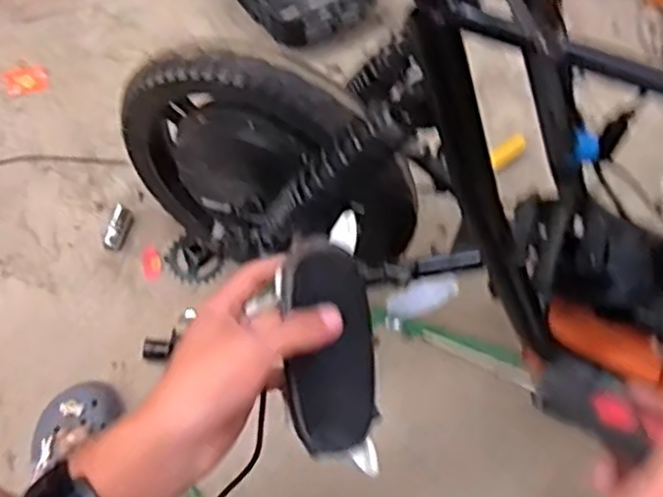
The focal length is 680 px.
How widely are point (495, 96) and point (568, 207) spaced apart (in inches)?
21.37

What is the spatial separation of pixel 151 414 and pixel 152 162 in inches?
21.34

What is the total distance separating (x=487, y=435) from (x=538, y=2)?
54.2 cm

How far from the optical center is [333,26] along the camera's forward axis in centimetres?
123.2

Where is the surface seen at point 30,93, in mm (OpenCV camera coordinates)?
(-522, -269, 1101)

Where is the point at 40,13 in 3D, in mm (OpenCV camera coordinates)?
(-553, -447, 1199)

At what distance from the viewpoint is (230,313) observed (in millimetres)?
424

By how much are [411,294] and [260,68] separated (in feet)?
1.534

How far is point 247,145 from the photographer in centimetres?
77.7

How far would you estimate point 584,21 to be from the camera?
1.399m

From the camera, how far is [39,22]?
1.189 meters

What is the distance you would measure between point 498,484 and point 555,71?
1.657ft

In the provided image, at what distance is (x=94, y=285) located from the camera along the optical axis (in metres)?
0.980

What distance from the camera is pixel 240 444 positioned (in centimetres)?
87.6

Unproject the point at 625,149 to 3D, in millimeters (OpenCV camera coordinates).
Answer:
(521, -185, 1287)

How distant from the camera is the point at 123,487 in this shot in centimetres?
36.2

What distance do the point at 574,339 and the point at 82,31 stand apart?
98.3 cm

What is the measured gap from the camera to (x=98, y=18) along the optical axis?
122.0 centimetres
